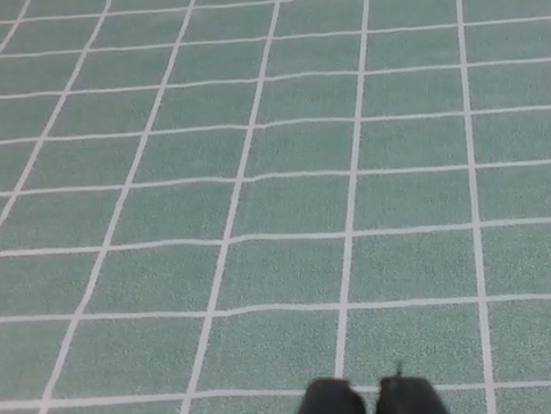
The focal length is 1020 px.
Input: Now find how far the spot at (473,104) is from the spot at (334,205).
1: 0.08 metres
2: 0.14 metres
Output: 1
Input: How far back from the lens is the spot at (416,79)?
1: 0.45 metres
2: 0.74 metres
Output: 1
Input: Distance of the spot at (473,104) from the lens?
1: 0.25 metres
2: 0.43 metres
3: 0.75 metres
Output: 2
Input: Which is closest to the camera between the spot at (334,23) and the spot at (300,140)?
1: the spot at (334,23)
2: the spot at (300,140)
Output: 2
